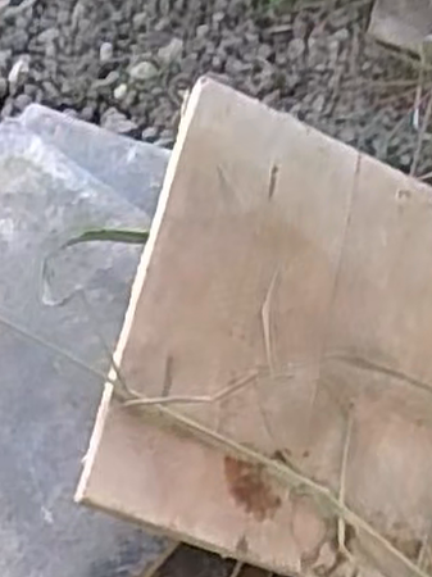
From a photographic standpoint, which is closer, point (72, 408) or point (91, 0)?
point (72, 408)

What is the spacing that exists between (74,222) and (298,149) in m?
0.13

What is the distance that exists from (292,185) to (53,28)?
27.8 cm

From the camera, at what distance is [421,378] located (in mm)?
517

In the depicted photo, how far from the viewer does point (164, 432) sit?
445 mm

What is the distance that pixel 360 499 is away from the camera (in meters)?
0.48

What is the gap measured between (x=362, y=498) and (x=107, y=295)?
176 mm

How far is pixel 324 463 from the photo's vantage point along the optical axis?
1.564 feet

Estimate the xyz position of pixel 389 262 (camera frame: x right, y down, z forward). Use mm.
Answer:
(94, -14, 539)

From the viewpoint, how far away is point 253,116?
535 mm

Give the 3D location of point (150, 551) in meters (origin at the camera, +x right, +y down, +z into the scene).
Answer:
(-0.032, 0.128, 0.463)

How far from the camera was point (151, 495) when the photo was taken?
43.3 cm

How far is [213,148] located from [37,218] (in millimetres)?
119

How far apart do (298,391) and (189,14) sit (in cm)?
36.3

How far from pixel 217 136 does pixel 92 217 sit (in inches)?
3.83

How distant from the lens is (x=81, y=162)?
0.59 metres

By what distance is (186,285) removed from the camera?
47.6cm

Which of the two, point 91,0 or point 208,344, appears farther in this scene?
point 91,0

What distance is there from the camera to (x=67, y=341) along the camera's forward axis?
520 mm

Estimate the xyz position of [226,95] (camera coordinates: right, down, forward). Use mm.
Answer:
(5, -102, 530)
